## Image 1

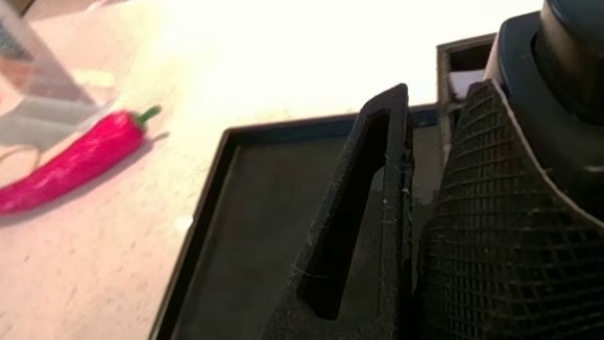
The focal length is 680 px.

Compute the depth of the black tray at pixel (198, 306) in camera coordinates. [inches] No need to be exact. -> 17
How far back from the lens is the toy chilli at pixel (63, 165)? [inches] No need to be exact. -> 21
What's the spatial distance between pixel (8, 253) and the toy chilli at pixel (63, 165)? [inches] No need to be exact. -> 3
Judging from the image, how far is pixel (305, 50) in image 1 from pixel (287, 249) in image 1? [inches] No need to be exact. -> 7
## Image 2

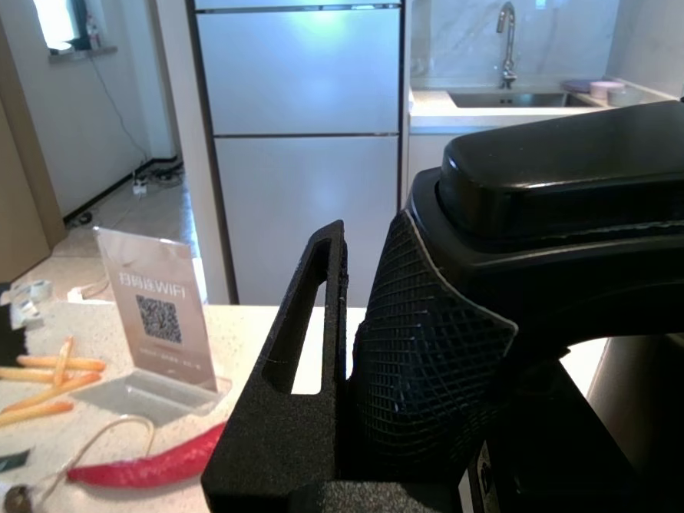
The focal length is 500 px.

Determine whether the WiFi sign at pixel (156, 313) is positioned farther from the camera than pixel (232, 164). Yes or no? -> no
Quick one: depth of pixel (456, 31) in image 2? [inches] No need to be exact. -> 80
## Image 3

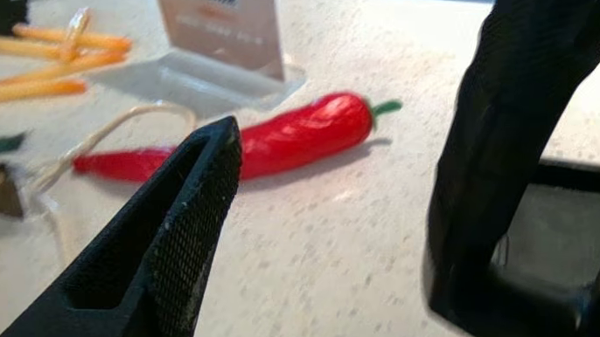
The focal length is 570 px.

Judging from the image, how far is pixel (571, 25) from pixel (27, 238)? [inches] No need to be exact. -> 11
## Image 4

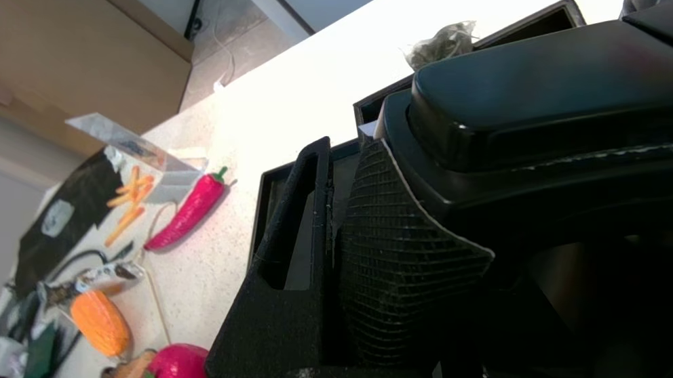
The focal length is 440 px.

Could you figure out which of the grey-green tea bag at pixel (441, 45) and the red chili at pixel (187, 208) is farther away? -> red chili
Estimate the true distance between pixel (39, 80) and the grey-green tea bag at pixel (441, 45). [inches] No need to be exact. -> 100
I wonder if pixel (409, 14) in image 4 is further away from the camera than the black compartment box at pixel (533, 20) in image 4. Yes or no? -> yes
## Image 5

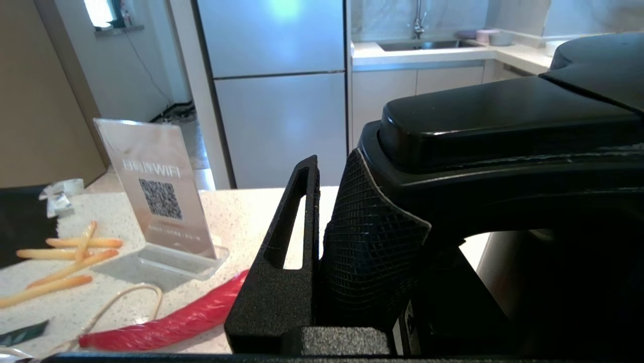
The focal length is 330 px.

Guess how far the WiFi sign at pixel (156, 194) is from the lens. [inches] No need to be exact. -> 13
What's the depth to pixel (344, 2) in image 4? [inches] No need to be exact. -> 75
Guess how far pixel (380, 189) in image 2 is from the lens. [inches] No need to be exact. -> 70
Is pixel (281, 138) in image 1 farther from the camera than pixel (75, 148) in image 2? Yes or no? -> no
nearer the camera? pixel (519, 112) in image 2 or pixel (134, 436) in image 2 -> pixel (134, 436) in image 2
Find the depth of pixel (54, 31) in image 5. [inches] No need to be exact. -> 86
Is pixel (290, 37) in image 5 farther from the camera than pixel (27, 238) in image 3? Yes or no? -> yes
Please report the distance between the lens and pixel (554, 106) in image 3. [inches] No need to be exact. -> 4
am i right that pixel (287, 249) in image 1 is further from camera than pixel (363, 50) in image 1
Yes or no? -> no
